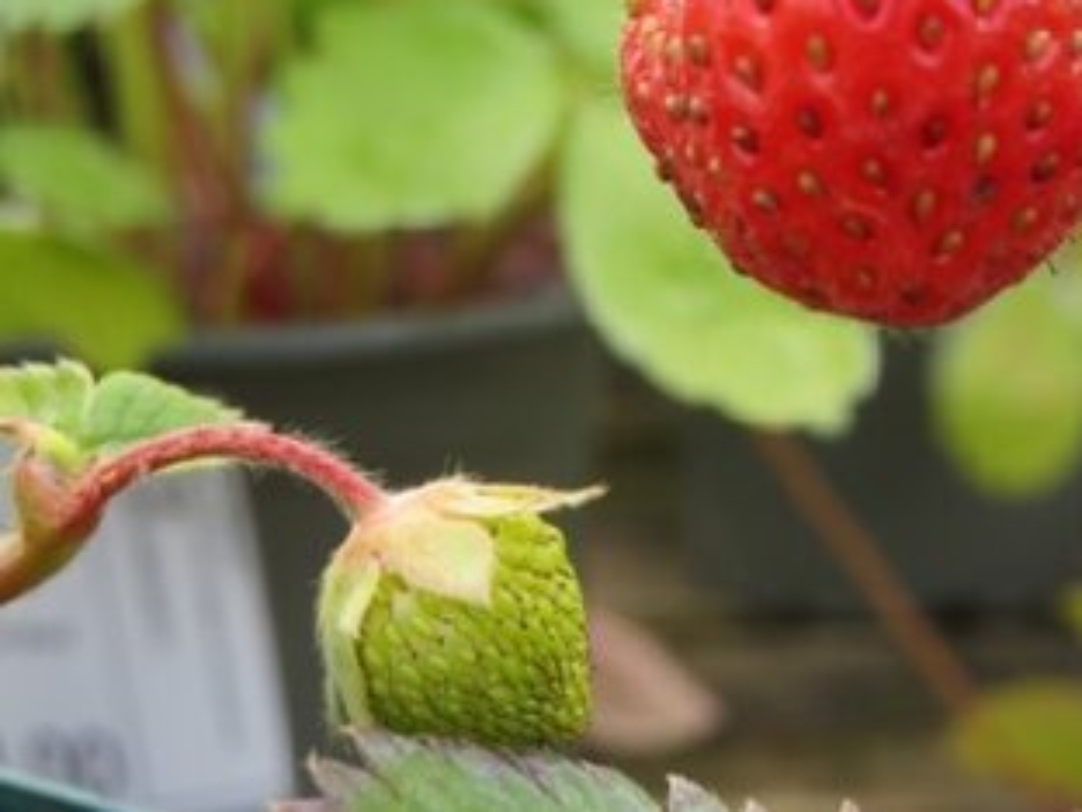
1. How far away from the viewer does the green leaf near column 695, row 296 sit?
47.0 cm
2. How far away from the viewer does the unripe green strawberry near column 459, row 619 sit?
28.8 cm
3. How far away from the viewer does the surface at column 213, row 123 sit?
58.8 cm
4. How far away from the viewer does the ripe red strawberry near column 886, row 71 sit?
27.9 cm
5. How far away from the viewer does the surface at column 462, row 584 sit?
28.9 cm
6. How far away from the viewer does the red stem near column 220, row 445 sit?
28.8 cm
